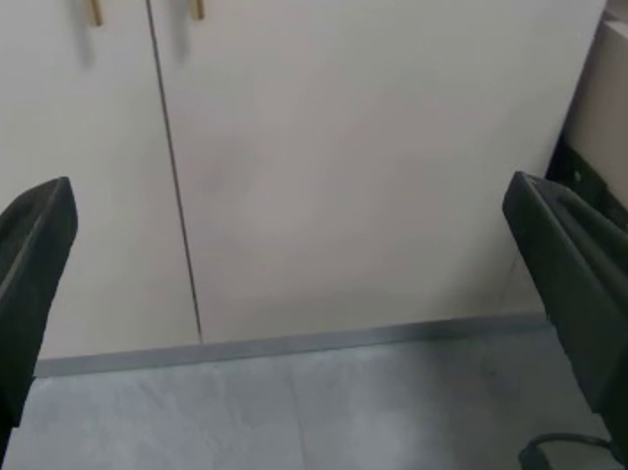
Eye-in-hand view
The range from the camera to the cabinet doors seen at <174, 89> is 0.51 m.
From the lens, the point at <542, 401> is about 0.85 m away.
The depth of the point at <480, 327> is 0.93 m.
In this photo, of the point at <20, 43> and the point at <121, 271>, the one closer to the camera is the point at <20, 43>.
